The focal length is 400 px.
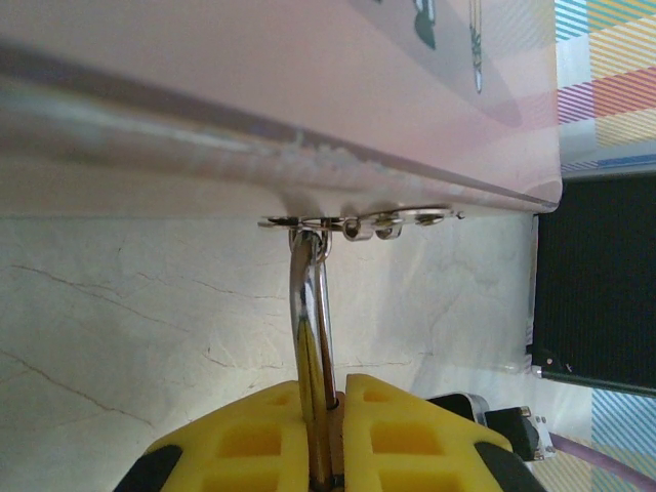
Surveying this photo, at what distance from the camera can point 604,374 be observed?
504 mm

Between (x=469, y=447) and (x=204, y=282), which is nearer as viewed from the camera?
(x=469, y=447)

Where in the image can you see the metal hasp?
(359, 220)

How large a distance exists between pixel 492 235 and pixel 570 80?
34.3cm

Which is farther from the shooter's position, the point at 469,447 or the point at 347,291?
the point at 347,291

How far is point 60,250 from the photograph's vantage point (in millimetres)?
94

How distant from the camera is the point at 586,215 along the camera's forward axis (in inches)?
22.55

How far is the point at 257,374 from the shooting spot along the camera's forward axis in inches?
5.72

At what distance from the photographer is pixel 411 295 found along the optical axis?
25.4cm

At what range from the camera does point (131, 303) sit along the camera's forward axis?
10.7 cm

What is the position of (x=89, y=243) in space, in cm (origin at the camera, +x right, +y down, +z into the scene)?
(-5.7, -0.1, 9.9)

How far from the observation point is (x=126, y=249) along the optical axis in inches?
4.18

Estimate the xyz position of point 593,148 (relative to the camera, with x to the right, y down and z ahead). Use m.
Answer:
(0.484, -0.177, 0.708)

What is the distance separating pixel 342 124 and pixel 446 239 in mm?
277

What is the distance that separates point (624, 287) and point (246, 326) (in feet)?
1.858

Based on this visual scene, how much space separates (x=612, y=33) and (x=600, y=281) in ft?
1.049

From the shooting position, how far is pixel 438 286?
291 millimetres

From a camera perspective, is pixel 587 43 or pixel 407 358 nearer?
pixel 407 358
